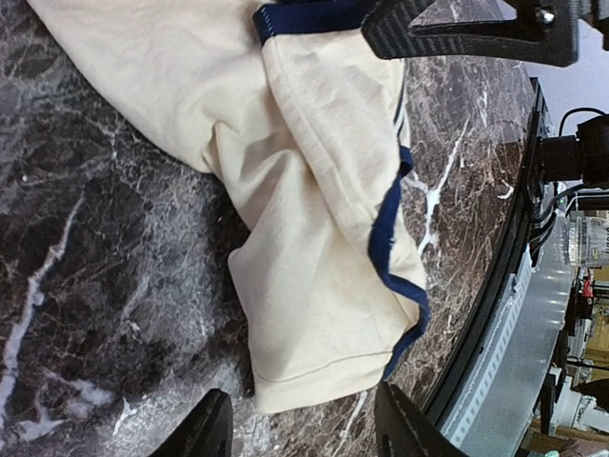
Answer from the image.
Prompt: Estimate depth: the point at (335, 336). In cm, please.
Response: 13.8 cm

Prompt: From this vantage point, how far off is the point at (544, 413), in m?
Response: 0.576 m

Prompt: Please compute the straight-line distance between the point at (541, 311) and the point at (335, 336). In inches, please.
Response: 18.7 in

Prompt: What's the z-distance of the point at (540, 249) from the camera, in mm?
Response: 376 mm

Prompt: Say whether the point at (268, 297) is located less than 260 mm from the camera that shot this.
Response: yes

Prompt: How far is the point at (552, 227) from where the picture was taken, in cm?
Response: 38.4 cm

